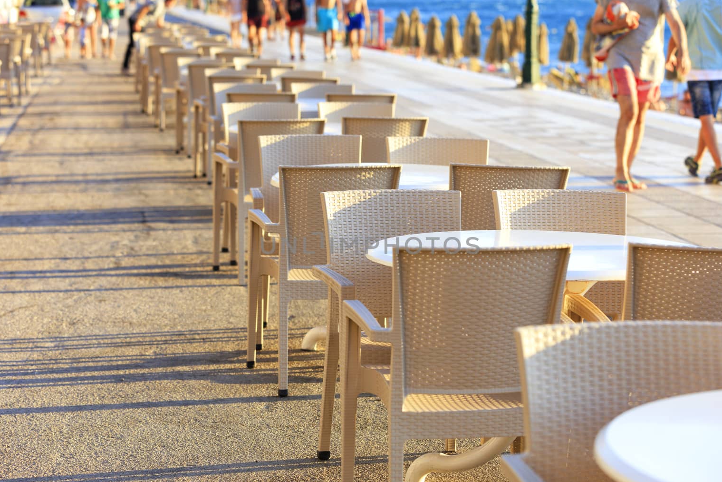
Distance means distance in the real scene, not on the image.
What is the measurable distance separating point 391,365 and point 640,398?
87 cm

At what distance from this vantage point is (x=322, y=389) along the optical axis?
4.07m

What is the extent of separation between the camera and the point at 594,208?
13.0ft

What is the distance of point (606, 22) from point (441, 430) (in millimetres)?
5809

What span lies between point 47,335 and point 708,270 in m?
3.50

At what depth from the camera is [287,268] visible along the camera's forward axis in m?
4.33

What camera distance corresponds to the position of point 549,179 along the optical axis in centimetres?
433

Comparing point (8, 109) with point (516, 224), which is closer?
point (516, 224)

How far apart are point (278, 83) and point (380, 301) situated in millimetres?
7249

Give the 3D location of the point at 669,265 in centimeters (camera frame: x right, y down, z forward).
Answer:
(89, 7, 285)

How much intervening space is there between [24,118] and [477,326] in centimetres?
1264

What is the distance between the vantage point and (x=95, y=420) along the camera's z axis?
4.01m

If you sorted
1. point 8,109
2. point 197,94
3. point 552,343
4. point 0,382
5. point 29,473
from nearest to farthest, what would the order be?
1. point 552,343
2. point 29,473
3. point 0,382
4. point 197,94
5. point 8,109

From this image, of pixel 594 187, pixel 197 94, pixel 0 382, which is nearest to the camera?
pixel 0 382

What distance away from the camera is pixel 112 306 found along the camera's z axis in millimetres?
5627

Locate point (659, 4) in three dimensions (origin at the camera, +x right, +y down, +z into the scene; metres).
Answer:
(2.36, -1.87, 7.78)

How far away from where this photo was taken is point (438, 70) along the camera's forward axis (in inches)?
798

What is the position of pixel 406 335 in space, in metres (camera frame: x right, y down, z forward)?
(0.13, 0.27, 2.81)

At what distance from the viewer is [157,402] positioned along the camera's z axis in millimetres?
4228

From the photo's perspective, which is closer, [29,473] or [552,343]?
[552,343]

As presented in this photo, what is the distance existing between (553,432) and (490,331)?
0.77 m

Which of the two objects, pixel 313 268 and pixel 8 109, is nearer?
pixel 313 268

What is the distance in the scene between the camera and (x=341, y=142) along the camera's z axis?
528 centimetres
